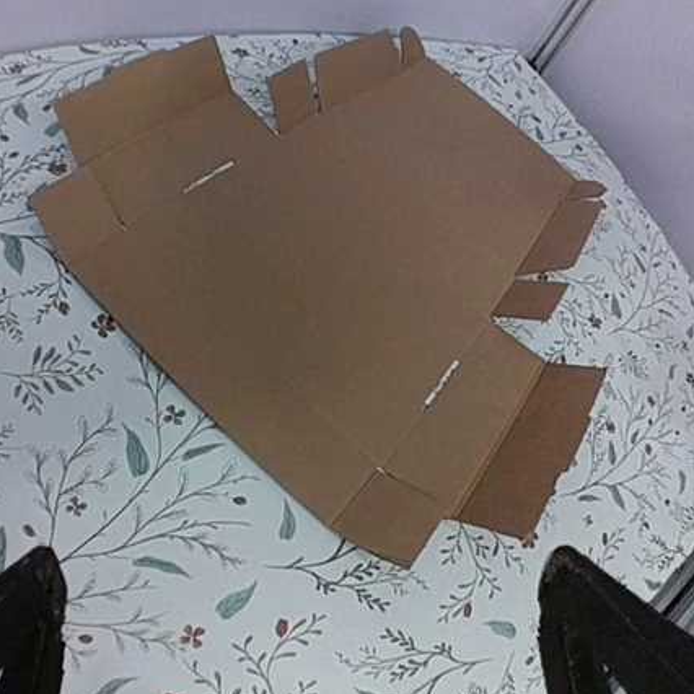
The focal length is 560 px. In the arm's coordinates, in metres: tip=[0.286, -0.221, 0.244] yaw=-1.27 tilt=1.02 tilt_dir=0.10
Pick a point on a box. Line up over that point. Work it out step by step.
Box: at (315, 271)
Where the gripper would land: (172, 598)
Gap right in the picture ≈ 0.088 m
Gap up in the picture ≈ 0.249 m
Picture right, in the arm's axes = (cos(yaw), sin(yaw)) = (cos(-1.27), sin(-1.27)) = (0.296, -0.955)
Picture up, in the arm's axes = (-sin(yaw), cos(yaw)) = (0.955, 0.296)
Move = gap right * picture right + gap up * picture up = 0.088 * (0.296, -0.955) + 0.249 * (0.955, 0.296) = (0.264, -0.010) m
Target = tip + move = (0.286, -0.221) + (0.264, -0.010) = (0.550, -0.231) m
Length of the move = sqrt(0.264^2 + (-0.010)^2) = 0.264 m
Lined up already (within 0.02 m)? 0.264 >= 0.02, so no
